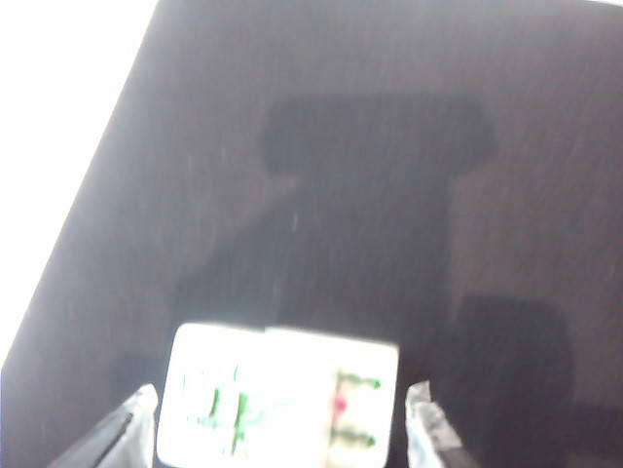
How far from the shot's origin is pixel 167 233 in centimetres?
18.0

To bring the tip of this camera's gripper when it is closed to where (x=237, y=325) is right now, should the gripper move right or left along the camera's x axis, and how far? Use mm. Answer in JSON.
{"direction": "left", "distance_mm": 22}

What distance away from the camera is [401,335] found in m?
0.15

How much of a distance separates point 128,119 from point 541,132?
0.17 m

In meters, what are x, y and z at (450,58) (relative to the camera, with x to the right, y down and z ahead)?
(0.049, -0.066, 0.166)

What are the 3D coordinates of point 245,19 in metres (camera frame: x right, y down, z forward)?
(-0.031, -0.091, 0.188)

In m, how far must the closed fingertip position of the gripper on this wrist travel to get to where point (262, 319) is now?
0.07

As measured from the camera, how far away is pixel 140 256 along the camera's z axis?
0.18 meters

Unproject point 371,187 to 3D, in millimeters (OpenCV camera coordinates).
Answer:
(19, -18, 164)

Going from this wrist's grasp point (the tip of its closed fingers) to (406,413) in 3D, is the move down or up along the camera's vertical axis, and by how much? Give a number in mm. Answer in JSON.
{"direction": "down", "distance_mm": 22}

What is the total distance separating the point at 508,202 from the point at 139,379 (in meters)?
0.15

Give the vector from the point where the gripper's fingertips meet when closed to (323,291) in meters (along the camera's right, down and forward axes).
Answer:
(0.011, -0.017, 0.067)

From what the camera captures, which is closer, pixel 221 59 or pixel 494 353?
pixel 494 353

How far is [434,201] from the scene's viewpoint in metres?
0.16

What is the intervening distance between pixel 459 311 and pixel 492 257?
0.84 inches

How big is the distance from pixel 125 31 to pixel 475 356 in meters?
0.20

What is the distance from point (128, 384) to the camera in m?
0.17

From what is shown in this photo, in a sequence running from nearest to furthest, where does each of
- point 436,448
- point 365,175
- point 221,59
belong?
point 436,448 < point 365,175 < point 221,59

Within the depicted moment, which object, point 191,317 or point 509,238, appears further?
point 191,317

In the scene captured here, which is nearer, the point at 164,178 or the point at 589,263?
the point at 589,263

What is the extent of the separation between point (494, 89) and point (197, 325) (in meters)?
0.14

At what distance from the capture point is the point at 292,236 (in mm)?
168

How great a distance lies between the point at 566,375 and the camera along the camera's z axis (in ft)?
0.46

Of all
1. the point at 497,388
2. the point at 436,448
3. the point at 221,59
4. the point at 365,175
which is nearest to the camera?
the point at 436,448

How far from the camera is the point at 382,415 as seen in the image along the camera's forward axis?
13.1 centimetres

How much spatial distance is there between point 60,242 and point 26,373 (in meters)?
0.06

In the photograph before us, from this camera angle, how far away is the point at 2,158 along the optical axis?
209 millimetres
